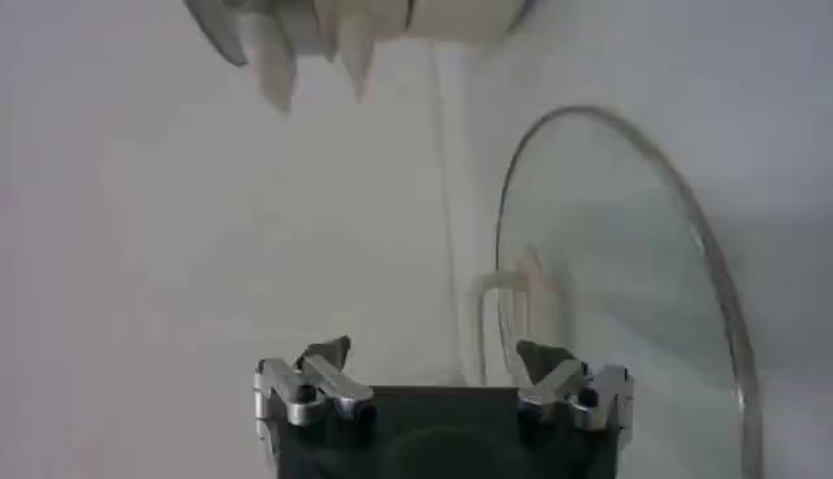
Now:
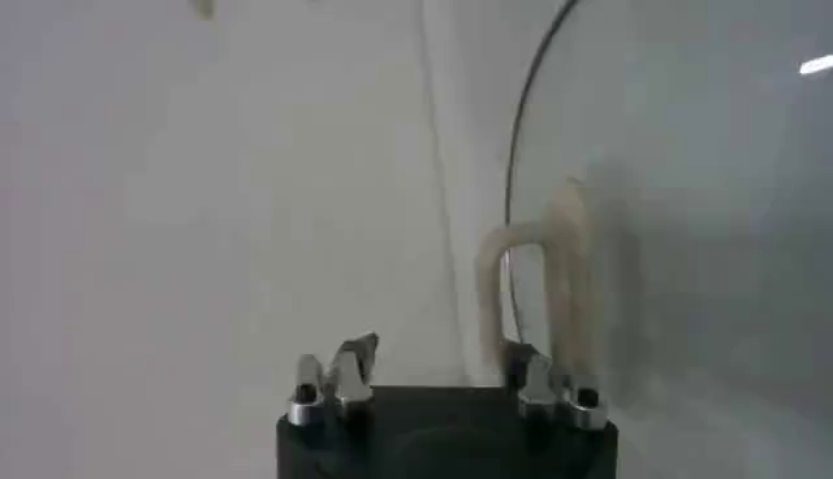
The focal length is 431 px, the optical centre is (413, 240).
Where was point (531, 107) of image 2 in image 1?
[516, 174]
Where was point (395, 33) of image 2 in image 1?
[410, 79]
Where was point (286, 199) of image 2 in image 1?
[313, 218]
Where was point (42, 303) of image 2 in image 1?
[105, 300]
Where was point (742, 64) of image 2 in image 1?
[625, 196]
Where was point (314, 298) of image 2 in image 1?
[333, 303]
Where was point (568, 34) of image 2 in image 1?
[539, 135]
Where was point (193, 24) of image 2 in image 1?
[240, 68]
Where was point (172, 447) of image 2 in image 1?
[208, 425]
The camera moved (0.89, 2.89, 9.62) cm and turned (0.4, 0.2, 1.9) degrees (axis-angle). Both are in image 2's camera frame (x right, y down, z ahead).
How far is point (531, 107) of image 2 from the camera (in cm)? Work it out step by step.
In image 1: (516, 174)
Lens distortion: small
With the camera's turn undone = (516, 174) rotated by (-0.4, -0.2, -1.9) degrees = (512, 174)
Disparity in y = 174 - 107 = 67 px
Pixels from centre = 174 - 240 = -66 px
Depth = (focal length · move down - pixels from centre · move ahead) / disparity = (431 · 2.89 - (-66) · 9.62) / 67 = (1245.59 - (-634.92)) / 67 = 1880.51 / 67 = 28.1 cm
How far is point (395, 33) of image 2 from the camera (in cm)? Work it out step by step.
In image 1: (410, 79)
Lens distortion: small
With the camera's turn undone = (410, 79) rotated by (-0.4, -0.2, -1.9) degrees = (403, 83)
Disparity in y = 83 - 33 = 50 px
Pixels from centre = 83 - 240 = -157 px
Depth = (focal length · move down - pixels from centre · move ahead) / disparity = (431 · 2.89 - (-157) · 9.62) / 50 = (1245.59 - (-1510.34)) / 50 = 2755.93 / 50 = 55.1 cm
